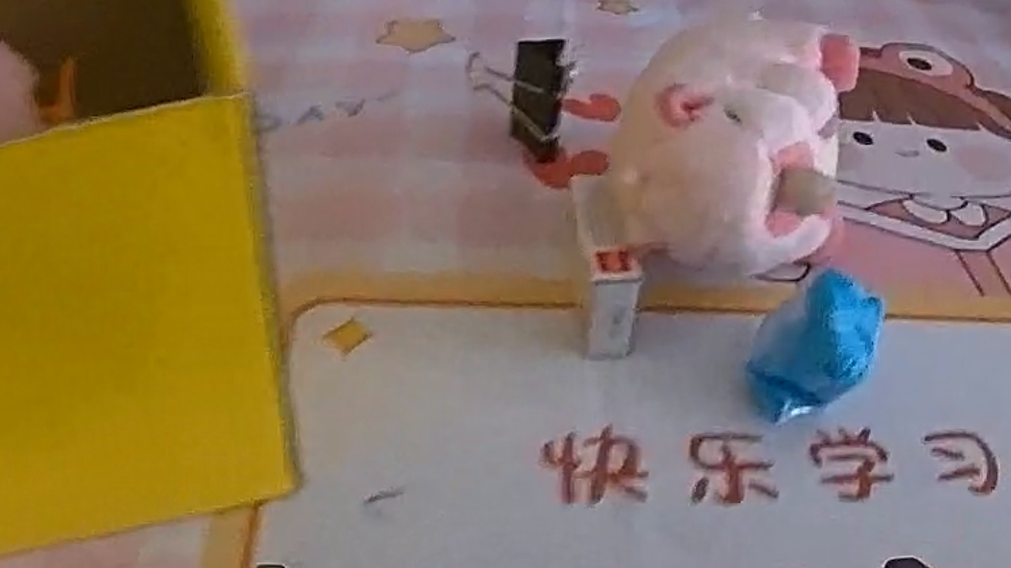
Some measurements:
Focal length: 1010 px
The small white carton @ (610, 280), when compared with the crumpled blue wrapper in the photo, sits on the left.
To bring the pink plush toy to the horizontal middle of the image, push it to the left.
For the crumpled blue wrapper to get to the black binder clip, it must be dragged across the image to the left.
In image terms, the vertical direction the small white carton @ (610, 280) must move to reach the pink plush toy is up.
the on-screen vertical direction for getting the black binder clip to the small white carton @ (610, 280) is down
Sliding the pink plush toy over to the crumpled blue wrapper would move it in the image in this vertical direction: down.
